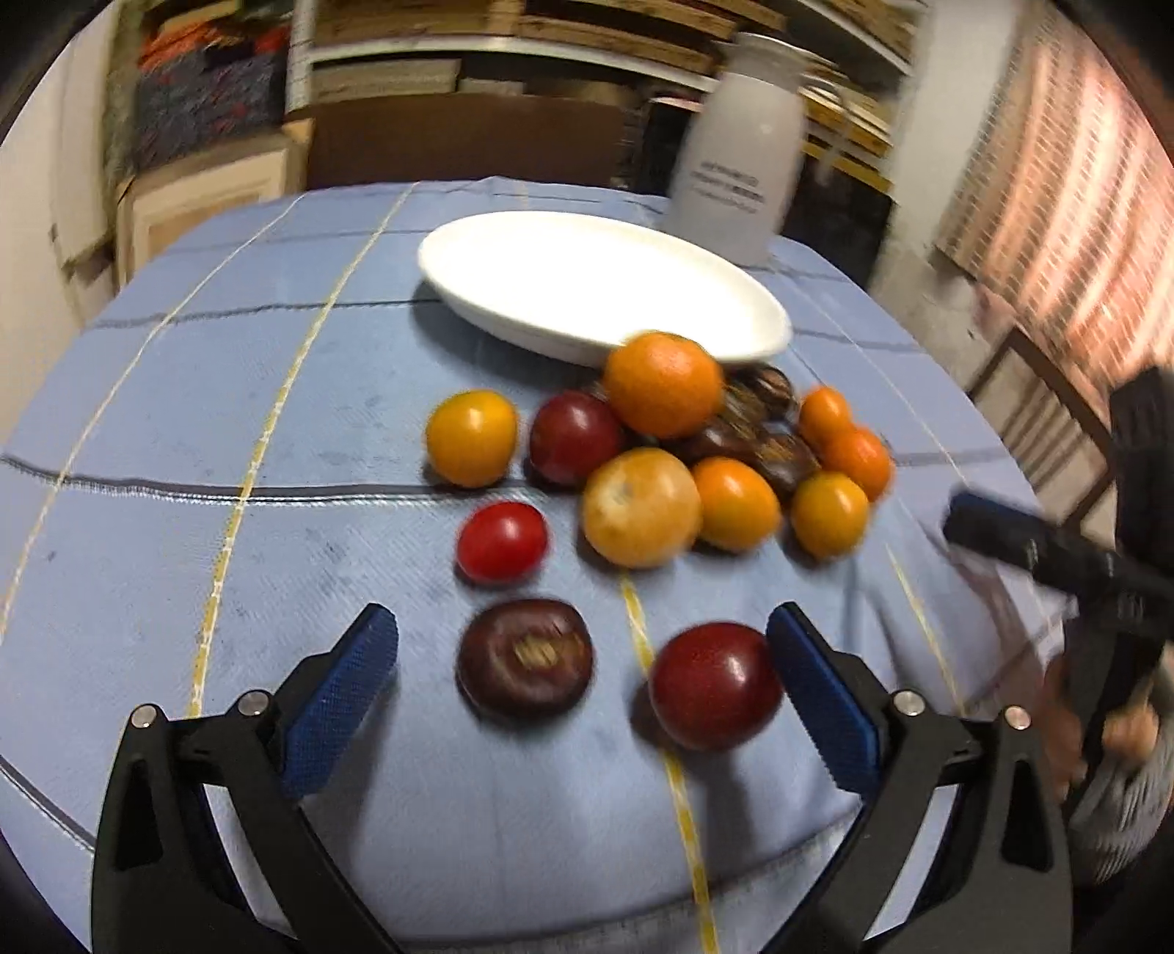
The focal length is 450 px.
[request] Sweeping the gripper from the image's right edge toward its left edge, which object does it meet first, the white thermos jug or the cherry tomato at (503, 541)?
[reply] the white thermos jug
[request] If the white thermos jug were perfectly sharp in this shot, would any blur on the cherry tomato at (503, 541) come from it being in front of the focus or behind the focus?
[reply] in front of the focus
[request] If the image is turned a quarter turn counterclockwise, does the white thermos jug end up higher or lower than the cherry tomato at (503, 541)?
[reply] higher
